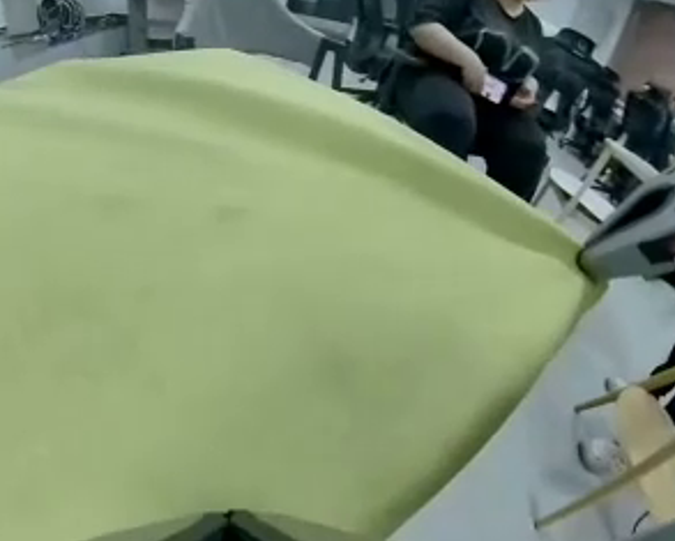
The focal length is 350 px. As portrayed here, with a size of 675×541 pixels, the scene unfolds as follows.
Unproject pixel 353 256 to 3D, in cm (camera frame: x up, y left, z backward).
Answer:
(0.9, -1.0, -22.2)

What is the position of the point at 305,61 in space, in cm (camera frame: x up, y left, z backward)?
(71.7, 7.3, -115.4)

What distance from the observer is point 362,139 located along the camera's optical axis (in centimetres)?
31.6

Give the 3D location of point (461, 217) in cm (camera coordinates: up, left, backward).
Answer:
(4.6, -10.5, -30.7)

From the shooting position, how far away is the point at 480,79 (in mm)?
1183

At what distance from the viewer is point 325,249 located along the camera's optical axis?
0.714 feet

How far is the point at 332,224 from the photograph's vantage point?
0.774 ft

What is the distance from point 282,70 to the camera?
0.492 meters

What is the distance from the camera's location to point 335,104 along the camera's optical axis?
0.408 metres

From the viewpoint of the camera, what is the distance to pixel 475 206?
31.6cm

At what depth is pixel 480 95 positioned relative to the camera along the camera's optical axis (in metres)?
1.231

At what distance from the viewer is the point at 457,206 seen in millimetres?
313
